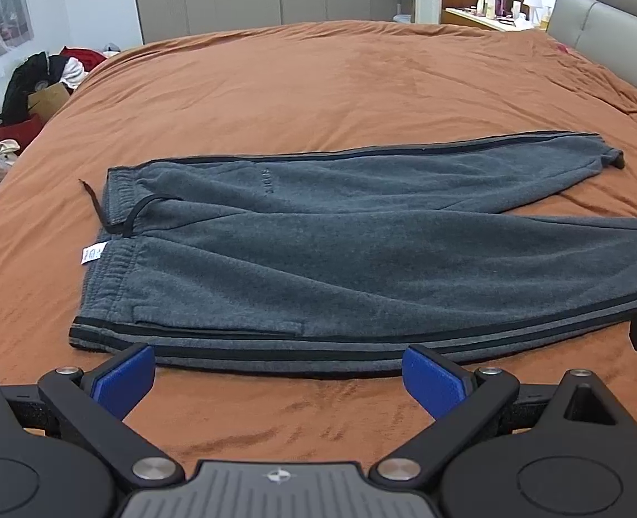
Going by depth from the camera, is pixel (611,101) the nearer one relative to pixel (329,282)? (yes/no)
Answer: No
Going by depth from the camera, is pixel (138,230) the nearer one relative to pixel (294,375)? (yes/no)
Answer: No
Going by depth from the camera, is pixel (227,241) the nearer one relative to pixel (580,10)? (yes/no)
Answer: Yes
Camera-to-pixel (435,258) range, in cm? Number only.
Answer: 42.6
